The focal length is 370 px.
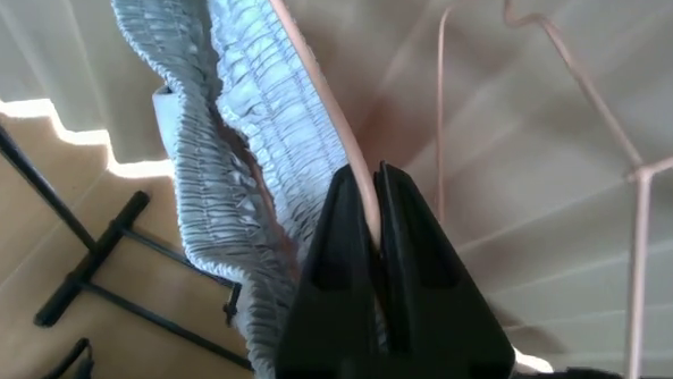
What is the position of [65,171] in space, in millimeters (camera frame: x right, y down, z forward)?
(-704, -46, 958)

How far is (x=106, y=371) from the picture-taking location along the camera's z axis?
855 millimetres

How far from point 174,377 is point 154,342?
9.8cm

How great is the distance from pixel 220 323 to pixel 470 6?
0.92 meters

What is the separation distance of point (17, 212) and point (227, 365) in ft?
2.10

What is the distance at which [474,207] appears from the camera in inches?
24.11

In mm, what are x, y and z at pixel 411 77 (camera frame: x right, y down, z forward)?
(88, -131, 428)

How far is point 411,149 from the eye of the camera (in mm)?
546

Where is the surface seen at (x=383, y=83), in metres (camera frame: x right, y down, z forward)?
(0.057, -0.129, 0.448)

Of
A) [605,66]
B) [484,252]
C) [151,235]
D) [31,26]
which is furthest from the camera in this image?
[151,235]

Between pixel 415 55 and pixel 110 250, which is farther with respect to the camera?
pixel 110 250

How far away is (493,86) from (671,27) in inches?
5.93

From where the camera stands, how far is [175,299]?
944mm

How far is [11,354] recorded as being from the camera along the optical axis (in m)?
0.82

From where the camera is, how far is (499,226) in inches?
25.19

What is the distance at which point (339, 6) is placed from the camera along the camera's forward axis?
0.37 m

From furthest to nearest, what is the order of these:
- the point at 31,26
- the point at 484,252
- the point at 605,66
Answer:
the point at 484,252
the point at 31,26
the point at 605,66

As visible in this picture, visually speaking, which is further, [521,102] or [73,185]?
[73,185]

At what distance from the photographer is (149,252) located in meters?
0.96

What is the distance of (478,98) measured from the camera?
42.4 cm

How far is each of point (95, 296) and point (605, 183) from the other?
1066mm

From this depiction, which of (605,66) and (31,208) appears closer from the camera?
(605,66)

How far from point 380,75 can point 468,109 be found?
0.11 m
